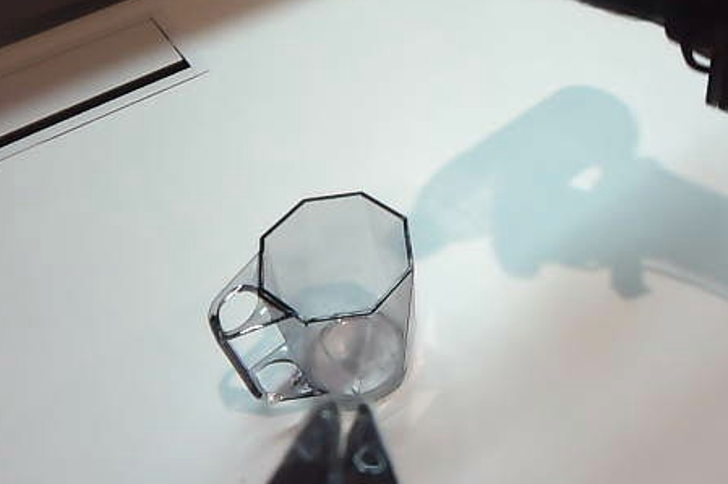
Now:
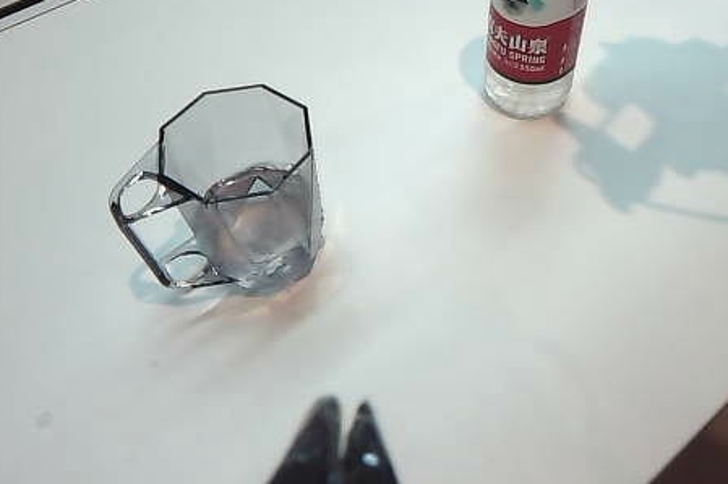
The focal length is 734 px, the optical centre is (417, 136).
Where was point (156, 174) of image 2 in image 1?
[256, 287]
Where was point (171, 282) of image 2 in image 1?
[262, 394]
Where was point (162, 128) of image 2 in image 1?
[263, 238]
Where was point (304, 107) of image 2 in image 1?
[402, 217]
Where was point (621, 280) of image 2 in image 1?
out of view
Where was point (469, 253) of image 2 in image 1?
[566, 372]
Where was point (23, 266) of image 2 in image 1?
[112, 366]
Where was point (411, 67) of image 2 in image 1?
[498, 163]
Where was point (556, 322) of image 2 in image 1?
[664, 457]
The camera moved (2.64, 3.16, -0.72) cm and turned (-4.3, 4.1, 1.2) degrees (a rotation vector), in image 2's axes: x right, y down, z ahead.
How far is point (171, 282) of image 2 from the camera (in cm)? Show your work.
Same point in image 1: (262, 394)
Lens distortion: small
With the camera's turn undone = (262, 394) rotated by (4.3, -4.1, -1.2) degrees = (215, 341)
Shift in y = 341 − 282 = 59 px
Pixels from centre = 341 − 136 = 205 px
Depth = (focal length × move down − pixels from centre × move ahead) ÷ shift = (734 × 3.16 − 205 × (-0.72)) ÷ 59 = (2319.44 − (-147.6)) ÷ 59 = 2467.04 ÷ 59 = 41.8 cm
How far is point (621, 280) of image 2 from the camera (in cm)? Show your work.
Same point in image 1: out of view, so can't triangulate
Depth by eye ≈ 43.8 cm
